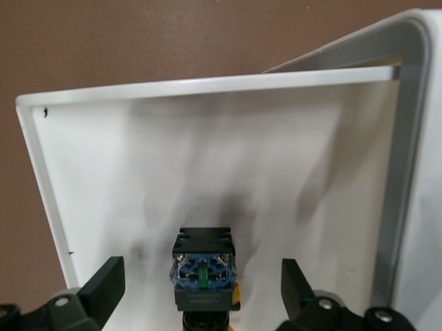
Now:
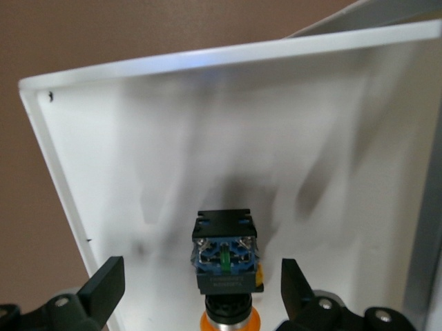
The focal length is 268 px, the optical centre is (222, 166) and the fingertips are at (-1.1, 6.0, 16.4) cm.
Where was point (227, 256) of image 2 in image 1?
[205, 272]
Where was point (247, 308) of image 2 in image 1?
[224, 327]
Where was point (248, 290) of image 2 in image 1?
[225, 308]
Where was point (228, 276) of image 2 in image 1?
[206, 293]
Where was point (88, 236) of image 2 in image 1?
[70, 249]
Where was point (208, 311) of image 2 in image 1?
[185, 328]
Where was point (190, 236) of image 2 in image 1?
[171, 251]
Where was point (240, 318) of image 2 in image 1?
out of view
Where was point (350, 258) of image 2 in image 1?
[328, 279]
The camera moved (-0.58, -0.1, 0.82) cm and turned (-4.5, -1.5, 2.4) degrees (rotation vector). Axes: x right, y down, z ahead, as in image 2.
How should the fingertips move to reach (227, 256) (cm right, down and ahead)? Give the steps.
Match in image 1: (205, 272)
Lens distortion: small
Without the rotation = (205, 272) rotated by (4.5, 1.5, -2.4) degrees = (216, 249)
Shift in x = 216 - 227 = -11 px
Pixels from centre = 216 - 222 = -6 px
Depth = (focal length * move right - pixels from centre * move ahead) / shift = (268 * (-0.58) - (-6) * 0.82) / (-11) = (-155.44 - (-4.92)) / (-11) = -150.52 / (-11) = 13.7 cm
Right of the camera = (x - centre x) * depth / focal length = (227 - 222) * 13.7 / 268 = 0.3 cm
Down from the camera = (y - centre y) * depth / focal length = (256 - 166) * 13.7 / 268 = 4.6 cm
Offset = (right, down, depth) - fingertips = (0.3, 4.6, 13.7) - (-1.1, 6.0, 16.4) = (1.4, -1.4, -2.7) cm
Between the fingers? maybe
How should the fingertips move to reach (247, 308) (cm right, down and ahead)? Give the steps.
Match in image 1: (224, 327)
Lens distortion: small
Without the rotation = (224, 327) rotated by (4.5, 1.5, -2.4) degrees = (237, 299)
Shift in x = 237 - 247 = -10 px
Pixels from centre = 237 - 222 = 15 px
Depth = (focal length * move right - pixels from centre * move ahead) / shift = (268 * (-0.58) - 15 * 0.82) / (-10) = (-155.44 - 12.3) / (-10) = -167.74 / (-10) = 16.8 cm
Right of the camera = (x - centre x) * depth / focal length = (247 - 222) * 16.8 / 268 = 1.6 cm
Down from the camera = (y - centre y) * depth / focal length = (308 - 166) * 16.8 / 268 = 8.9 cm
Offset = (right, down, depth) - fingertips = (1.6, 8.9, 16.8) - (-1.1, 6.0, 16.4) = (2.7, 2.9, 0.4) cm
Between the fingers? no
